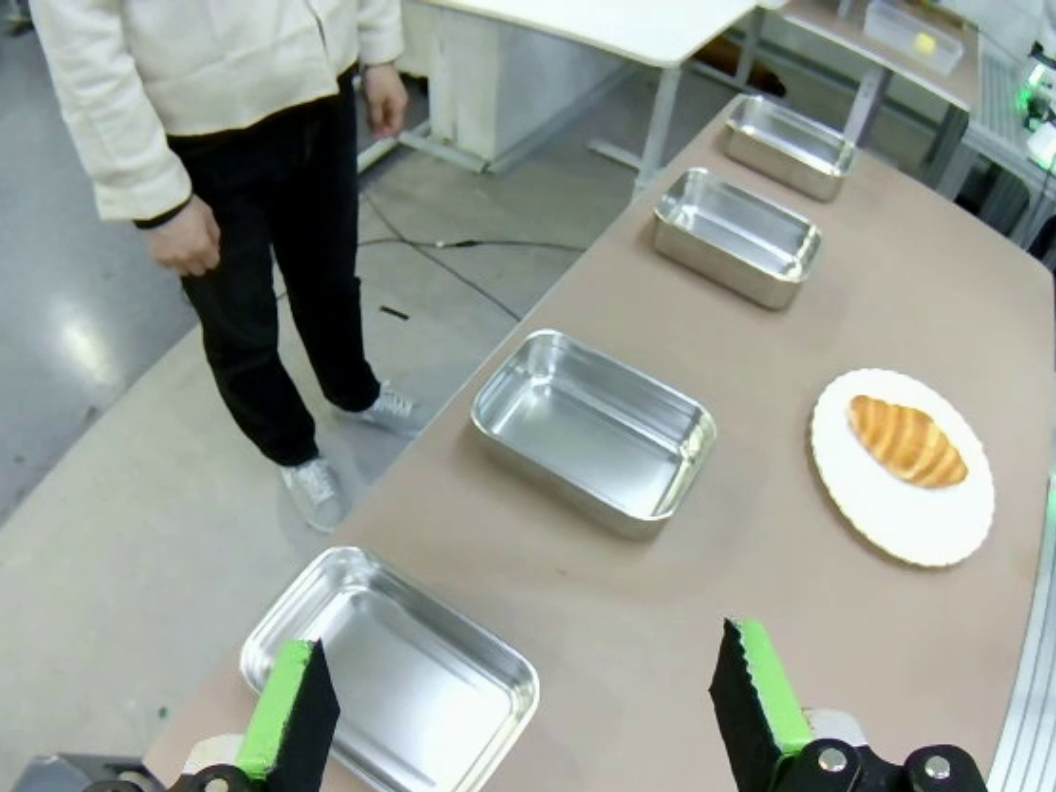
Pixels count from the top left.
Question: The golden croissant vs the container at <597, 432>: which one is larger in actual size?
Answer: container

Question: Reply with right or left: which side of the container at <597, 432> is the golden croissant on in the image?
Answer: right

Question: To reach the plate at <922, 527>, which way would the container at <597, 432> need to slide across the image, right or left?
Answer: right

